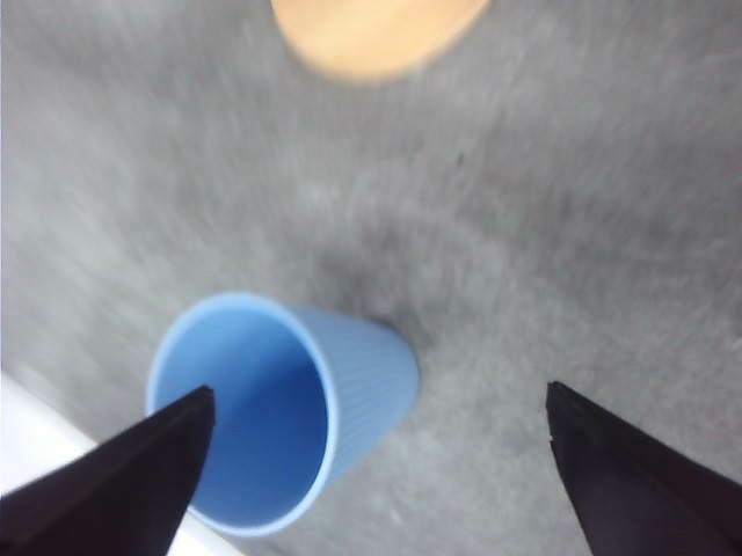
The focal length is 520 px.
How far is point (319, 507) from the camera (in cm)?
28.9
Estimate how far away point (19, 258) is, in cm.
42.2
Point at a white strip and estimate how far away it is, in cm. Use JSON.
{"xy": [35, 459], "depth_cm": 39.5}
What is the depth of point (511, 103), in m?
0.257
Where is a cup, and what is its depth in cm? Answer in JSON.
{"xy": [279, 407], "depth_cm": 25.8}
